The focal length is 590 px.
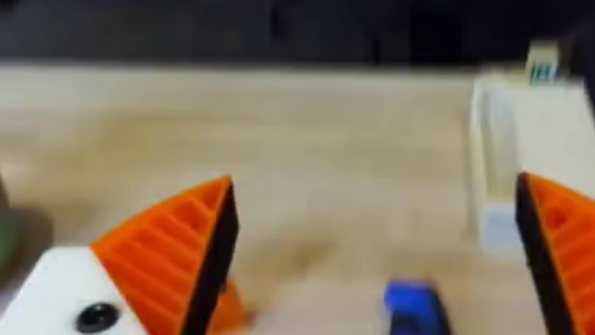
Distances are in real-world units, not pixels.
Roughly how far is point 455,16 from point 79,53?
1545mm

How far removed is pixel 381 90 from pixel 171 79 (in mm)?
260

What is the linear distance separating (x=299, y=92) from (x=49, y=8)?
2.423 metres

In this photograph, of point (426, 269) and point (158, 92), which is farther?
point (158, 92)

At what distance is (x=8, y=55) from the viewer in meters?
2.439

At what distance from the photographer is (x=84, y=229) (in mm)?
576

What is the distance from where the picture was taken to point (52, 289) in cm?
13.4

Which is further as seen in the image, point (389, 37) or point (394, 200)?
point (389, 37)

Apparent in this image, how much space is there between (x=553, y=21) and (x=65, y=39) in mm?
2012

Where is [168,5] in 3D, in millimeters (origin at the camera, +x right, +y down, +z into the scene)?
(-575, -735, 2738)

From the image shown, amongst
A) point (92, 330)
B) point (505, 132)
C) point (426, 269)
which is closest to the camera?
point (92, 330)

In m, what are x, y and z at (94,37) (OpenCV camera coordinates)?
(-0.846, -0.549, 2.590)

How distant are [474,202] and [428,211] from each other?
47 millimetres

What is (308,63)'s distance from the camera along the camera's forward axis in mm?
2245

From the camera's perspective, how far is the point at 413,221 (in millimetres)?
538

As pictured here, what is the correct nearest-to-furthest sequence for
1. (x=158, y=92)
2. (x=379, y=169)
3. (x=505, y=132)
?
(x=505, y=132), (x=379, y=169), (x=158, y=92)

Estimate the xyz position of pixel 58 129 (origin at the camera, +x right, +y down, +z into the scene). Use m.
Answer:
(-0.265, -0.043, 0.697)

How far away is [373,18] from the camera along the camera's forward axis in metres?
2.305

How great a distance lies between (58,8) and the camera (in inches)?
109.63

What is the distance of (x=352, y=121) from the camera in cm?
65.8

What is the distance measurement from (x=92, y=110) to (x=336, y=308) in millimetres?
401

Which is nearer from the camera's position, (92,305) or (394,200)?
(92,305)

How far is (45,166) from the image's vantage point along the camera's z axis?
0.650 metres
